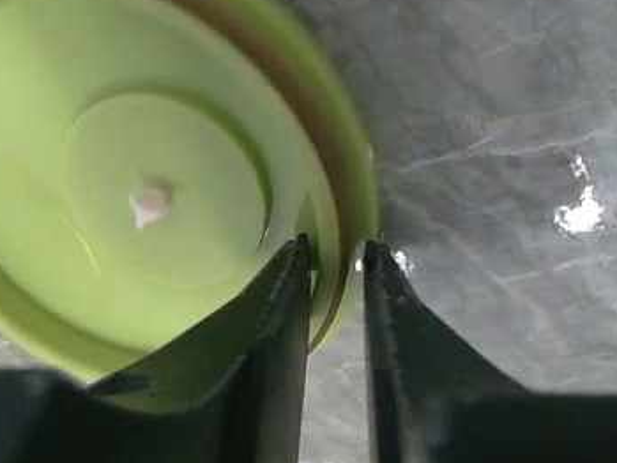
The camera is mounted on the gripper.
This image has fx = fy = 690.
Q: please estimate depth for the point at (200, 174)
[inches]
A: about 5.7 inches
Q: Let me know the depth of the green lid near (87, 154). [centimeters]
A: about 15.1 centimeters
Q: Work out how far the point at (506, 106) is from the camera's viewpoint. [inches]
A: about 5.2 inches
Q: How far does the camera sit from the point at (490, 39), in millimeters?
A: about 125 millimeters
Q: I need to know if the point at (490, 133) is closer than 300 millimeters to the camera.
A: yes
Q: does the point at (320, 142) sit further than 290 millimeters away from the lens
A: no
